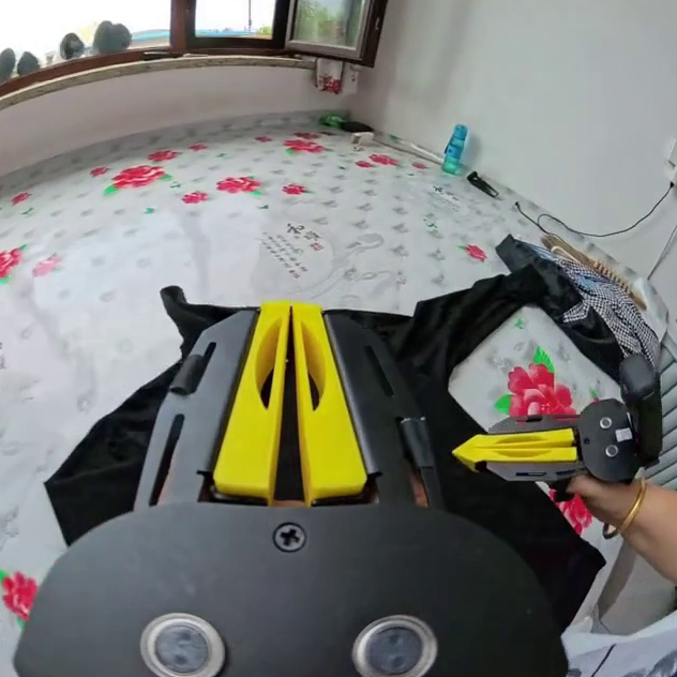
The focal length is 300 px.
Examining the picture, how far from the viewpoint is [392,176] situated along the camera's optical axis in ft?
3.505

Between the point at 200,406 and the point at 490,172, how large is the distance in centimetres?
154.6

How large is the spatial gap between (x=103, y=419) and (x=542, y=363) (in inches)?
31.73

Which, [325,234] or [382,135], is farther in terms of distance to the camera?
[382,135]

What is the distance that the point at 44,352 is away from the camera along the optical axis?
356mm

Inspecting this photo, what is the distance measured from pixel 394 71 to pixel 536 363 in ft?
5.026

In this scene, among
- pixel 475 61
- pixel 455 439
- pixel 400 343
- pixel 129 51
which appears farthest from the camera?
pixel 475 61

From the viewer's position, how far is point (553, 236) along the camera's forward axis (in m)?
0.988

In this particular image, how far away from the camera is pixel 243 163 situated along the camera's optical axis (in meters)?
0.913

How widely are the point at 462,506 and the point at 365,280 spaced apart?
45.8 centimetres

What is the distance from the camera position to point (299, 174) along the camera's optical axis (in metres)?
0.928

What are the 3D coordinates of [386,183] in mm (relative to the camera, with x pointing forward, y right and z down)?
(996, 185, -553)

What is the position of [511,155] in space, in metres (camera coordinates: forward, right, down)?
(1.062, 0.798, -0.768)

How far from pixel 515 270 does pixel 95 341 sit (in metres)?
0.997

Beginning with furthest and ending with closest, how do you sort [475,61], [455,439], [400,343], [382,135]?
1. [382,135]
2. [475,61]
3. [400,343]
4. [455,439]

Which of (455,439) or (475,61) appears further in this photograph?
(475,61)

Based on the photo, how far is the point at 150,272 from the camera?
519mm

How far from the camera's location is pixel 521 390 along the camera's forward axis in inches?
20.72

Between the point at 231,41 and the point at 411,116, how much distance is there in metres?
1.011

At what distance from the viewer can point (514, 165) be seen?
1.078m

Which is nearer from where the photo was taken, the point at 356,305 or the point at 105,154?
the point at 356,305

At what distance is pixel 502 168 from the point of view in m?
1.126

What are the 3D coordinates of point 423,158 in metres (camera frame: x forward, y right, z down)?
(1.304, 0.451, -0.879)
